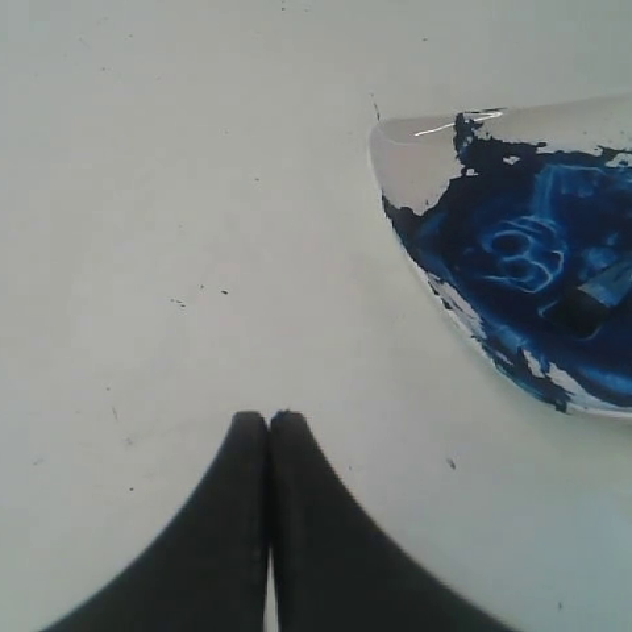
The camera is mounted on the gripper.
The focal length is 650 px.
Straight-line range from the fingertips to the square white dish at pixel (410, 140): 13.2 in.
